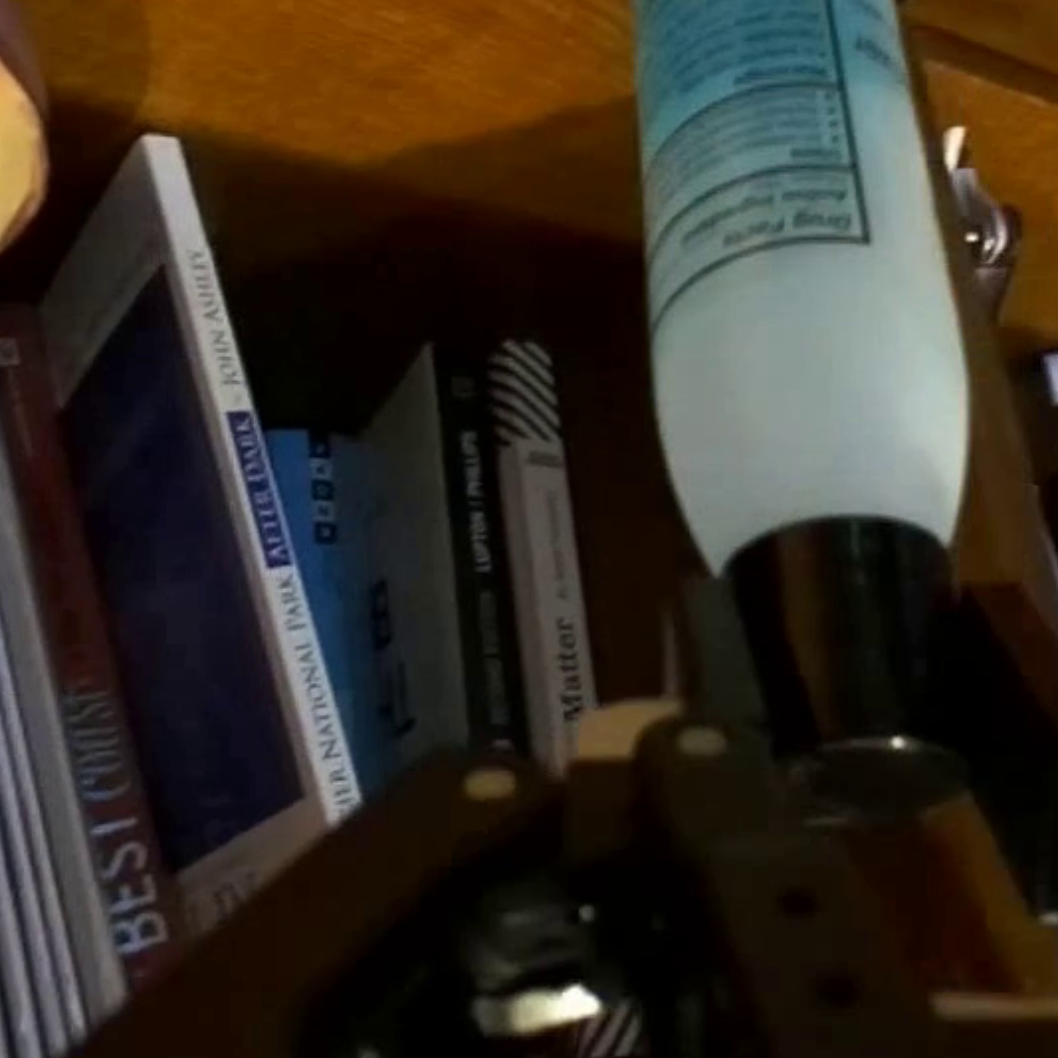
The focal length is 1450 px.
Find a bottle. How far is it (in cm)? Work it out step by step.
Location: (803, 306)
Opposite edges: (649, 297), (949, 274)
Size in pixels = √((949 - 649)² + (297 - 274)²) = 301 px
Actual size ≈ 3.7 cm
Depth = focal length · actual size / size in pixels = 1450 · 3.7 / 301 = 17.8 cm
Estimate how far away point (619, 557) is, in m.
0.456
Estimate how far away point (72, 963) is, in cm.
35.5
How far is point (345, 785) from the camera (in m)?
0.319
